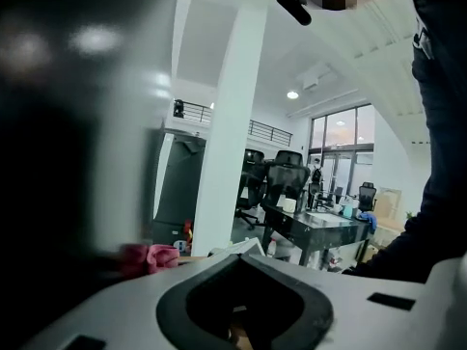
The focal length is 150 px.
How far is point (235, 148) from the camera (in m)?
0.857
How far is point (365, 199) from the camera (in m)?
3.319
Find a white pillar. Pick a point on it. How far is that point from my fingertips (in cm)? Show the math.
Where the fingertips would meet: pixel (247, 249), depth ~ 11.0 cm
White pillar: pixel (221, 171), depth ~ 84.4 cm
Ahead = object depth - fingertip depth = 84.4 - 11.0 = 73.4 cm
Right of the fingertips ~ -10.3 cm
Down from the fingertips ~ -12.0 cm
Distance = sqrt(ahead**2 + right**2 + down**2) = sqrt(73.4**2 + (-10.3)**2 + (-12.0)**2) = 75.1 cm
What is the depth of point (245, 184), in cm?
200.8
